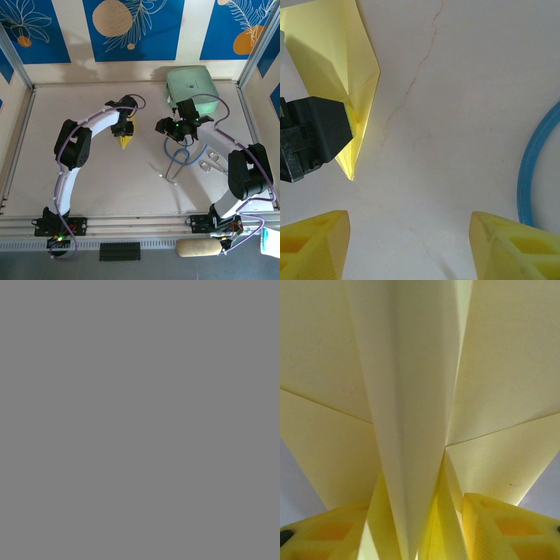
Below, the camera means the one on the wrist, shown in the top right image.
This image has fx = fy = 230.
left or right of the jaws: the plane at (337,64)
left
Measure how far the plane at (337,64) sits above or below the gripper's centerline in the wrist view. I need it in millimetres.
33 up
How far must the jaws travel forward to reach the level of the plane at (337,64) in millimetres? Just the number.
199
